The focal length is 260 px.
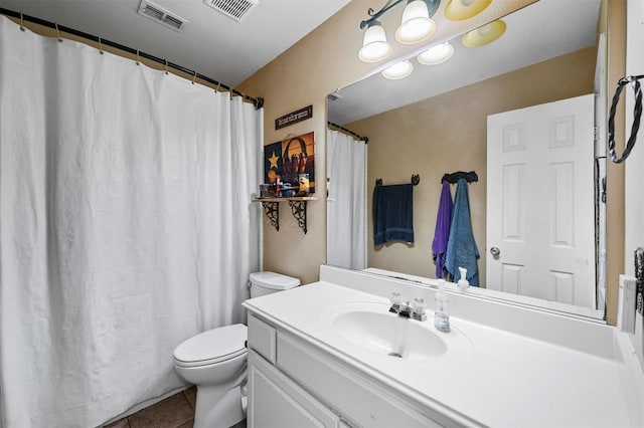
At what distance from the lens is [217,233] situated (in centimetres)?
188

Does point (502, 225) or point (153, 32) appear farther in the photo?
point (153, 32)

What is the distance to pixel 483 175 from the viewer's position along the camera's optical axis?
1006 mm

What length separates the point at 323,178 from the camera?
1.61 metres

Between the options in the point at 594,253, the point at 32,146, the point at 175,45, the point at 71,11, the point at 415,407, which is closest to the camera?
the point at 415,407

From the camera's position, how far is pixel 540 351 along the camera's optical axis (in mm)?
790

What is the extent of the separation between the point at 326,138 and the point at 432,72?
0.66 metres

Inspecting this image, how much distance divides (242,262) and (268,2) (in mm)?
1693

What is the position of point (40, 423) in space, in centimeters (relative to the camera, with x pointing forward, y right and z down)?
(127, -139, 103)

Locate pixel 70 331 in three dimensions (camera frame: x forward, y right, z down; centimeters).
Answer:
(133, -130, 61)

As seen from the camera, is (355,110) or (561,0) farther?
(355,110)

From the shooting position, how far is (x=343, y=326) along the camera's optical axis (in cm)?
110

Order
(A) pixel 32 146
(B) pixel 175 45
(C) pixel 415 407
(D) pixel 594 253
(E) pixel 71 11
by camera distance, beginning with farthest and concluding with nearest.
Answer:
1. (B) pixel 175 45
2. (E) pixel 71 11
3. (A) pixel 32 146
4. (D) pixel 594 253
5. (C) pixel 415 407

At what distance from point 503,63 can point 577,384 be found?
3.41ft

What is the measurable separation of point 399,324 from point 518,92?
97 centimetres

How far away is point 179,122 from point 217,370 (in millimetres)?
1532

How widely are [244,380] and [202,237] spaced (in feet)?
3.11

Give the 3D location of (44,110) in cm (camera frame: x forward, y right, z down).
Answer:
(129, -139, -52)

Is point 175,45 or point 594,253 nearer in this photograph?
point 594,253

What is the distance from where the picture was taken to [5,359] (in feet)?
3.84

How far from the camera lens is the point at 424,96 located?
3.85 feet

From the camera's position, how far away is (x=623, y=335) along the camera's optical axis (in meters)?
0.69

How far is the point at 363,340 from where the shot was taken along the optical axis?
1081 millimetres
